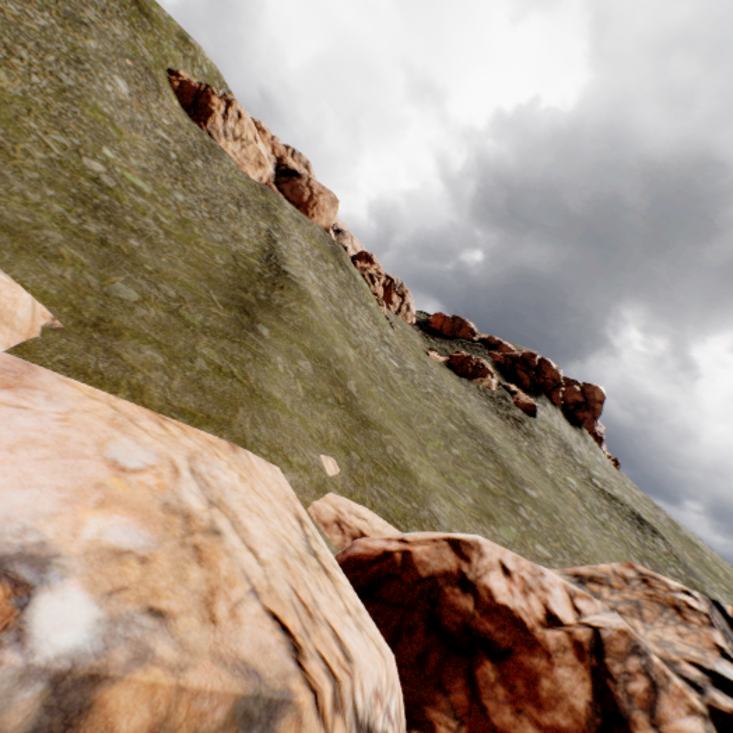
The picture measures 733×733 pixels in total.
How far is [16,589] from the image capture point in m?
2.16

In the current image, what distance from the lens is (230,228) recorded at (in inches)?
1308

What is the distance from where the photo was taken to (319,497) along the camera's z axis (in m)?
15.2

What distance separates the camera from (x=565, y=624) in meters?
9.53

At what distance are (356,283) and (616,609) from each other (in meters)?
41.1

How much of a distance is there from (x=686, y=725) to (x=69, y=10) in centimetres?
5939

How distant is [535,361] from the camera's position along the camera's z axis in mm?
60669

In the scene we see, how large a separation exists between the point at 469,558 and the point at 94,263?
1781cm

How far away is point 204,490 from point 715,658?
1178 cm

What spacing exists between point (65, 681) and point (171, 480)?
2.19 m

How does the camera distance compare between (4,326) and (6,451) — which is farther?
(4,326)

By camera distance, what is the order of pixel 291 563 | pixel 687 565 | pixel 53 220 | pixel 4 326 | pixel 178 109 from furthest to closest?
pixel 178 109 → pixel 687 565 → pixel 53 220 → pixel 4 326 → pixel 291 563

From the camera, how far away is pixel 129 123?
1367 inches

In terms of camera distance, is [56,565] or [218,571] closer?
[56,565]

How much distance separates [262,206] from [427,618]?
42.9 meters

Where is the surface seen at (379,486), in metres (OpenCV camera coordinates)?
(0.56, 4.96, 18.65)

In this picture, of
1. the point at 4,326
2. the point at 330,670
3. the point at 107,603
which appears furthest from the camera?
the point at 4,326

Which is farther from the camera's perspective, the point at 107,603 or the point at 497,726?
the point at 497,726

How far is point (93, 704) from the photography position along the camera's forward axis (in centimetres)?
204

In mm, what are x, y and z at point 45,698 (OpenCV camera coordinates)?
(-1363, 1410, 1939)

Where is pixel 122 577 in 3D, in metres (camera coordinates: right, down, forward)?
(-1.43, 1.24, 2.67)

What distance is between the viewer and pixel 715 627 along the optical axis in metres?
10.7

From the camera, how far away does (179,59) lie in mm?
60762
